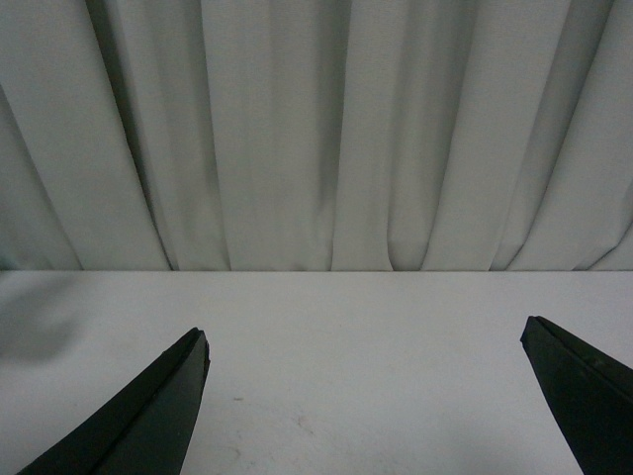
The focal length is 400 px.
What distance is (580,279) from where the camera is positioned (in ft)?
1.84

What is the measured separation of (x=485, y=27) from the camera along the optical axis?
368 mm

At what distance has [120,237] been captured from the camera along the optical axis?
534 millimetres

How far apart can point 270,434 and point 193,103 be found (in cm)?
34.7

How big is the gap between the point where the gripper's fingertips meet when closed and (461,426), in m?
0.33

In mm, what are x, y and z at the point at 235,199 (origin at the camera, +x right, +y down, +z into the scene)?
(-99, -53, 484)

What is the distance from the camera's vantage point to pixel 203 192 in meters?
0.50

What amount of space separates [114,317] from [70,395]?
118mm

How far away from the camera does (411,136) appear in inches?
17.64

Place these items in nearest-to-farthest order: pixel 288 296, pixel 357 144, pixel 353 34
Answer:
1. pixel 353 34
2. pixel 357 144
3. pixel 288 296

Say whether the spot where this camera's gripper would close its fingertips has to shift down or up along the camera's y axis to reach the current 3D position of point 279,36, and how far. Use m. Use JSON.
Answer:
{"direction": "up", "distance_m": 0.222}

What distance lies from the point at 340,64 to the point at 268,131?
0.335ft

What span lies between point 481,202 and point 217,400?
1.224 ft

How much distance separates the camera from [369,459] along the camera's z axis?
0.34 metres

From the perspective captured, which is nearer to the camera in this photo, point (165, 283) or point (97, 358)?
point (97, 358)

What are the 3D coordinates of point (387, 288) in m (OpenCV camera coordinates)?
(0.097, 0.063, 0.543)

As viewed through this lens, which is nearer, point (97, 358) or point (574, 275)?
point (97, 358)

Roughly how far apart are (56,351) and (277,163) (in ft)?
1.09

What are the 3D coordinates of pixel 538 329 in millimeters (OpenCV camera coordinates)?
(52, 20, 91)

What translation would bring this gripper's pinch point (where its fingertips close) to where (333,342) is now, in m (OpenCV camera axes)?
(0.012, 0.094, 0.355)

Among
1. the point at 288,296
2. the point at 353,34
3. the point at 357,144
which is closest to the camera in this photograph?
the point at 353,34

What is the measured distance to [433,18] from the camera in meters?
0.38

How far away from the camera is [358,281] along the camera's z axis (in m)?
0.56

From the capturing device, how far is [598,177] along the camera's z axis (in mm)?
457

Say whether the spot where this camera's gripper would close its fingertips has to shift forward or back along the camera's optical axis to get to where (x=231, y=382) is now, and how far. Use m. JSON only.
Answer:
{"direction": "forward", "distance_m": 0.306}

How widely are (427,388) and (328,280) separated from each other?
0.21 metres

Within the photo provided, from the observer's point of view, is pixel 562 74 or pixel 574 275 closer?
pixel 562 74
